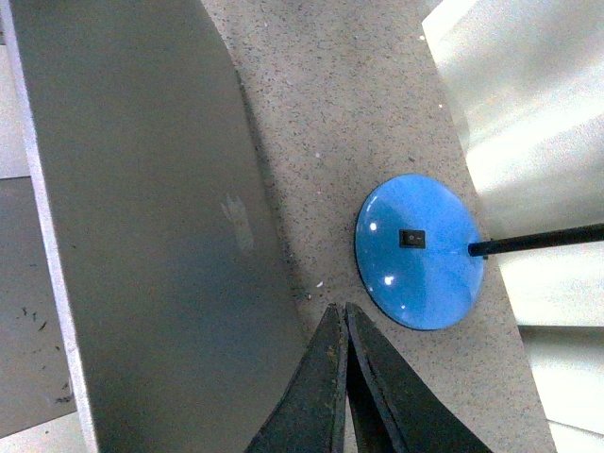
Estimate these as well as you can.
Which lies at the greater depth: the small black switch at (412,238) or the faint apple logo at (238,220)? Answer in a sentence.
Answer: Comparing the small black switch at (412,238) with the faint apple logo at (238,220), the object at greater depth is the small black switch.
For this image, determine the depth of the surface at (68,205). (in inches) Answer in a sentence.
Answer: The range from the camera to the surface at (68,205) is 3.3 inches.
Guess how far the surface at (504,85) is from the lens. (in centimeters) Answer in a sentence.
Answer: The camera sees the surface at (504,85) at a depth of 40.3 centimeters.
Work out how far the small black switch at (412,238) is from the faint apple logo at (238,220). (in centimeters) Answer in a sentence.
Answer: The estimated distance from the faint apple logo at (238,220) to the small black switch at (412,238) is 15.6 centimeters.
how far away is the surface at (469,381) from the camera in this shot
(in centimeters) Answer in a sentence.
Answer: From the viewpoint of this photo, the surface at (469,381) is 33.8 centimeters away.
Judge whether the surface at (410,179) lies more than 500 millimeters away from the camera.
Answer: no
